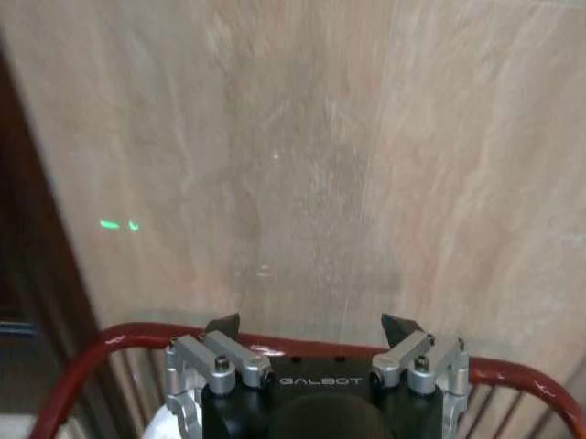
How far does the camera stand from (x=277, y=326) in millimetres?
330

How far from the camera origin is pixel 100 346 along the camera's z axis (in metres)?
0.271

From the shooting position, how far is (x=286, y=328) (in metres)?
0.330
